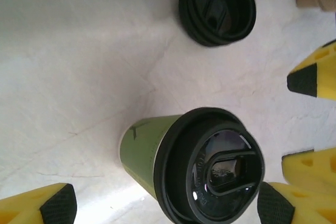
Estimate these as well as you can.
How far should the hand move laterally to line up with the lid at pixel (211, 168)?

right by 2.9 cm

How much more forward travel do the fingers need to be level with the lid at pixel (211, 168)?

5.1 cm

